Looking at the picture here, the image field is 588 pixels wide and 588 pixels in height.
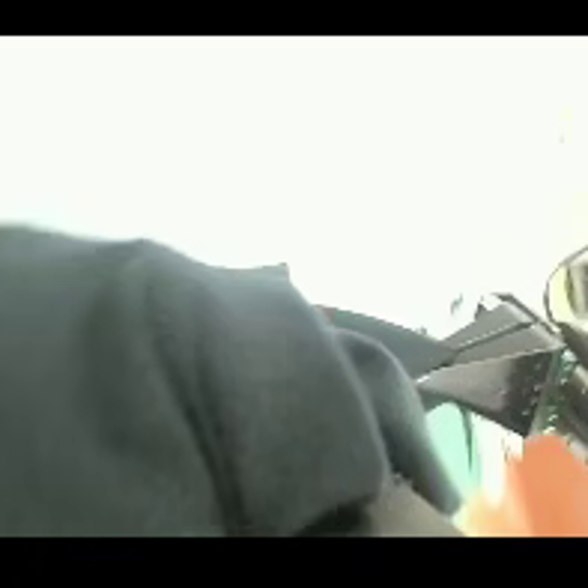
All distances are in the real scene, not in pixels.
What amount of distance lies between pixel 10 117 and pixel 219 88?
23.2 cm

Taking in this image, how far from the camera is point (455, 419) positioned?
1117mm

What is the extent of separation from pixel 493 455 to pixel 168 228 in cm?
89.2

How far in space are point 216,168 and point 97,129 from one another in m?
0.14

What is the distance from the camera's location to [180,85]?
1.842ft

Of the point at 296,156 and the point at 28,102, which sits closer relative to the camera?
the point at 28,102

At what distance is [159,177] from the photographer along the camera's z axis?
534 mm

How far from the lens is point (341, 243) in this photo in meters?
0.81

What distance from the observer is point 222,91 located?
24.22 inches

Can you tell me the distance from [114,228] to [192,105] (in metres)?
0.15

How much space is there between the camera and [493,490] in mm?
1228

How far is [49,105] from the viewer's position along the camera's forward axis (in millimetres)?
442

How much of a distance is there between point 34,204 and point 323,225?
1.314 feet

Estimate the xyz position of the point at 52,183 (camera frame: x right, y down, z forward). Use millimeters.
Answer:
(-149, -68, 437)

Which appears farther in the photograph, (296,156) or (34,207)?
(296,156)

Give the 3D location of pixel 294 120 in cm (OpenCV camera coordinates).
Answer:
(0.0, -17.3, 71.8)

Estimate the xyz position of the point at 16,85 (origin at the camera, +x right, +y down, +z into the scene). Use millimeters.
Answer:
(-166, -125, 422)

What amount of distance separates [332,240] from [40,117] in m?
0.41

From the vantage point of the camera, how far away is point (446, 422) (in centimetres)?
107.9

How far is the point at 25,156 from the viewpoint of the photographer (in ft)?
1.38
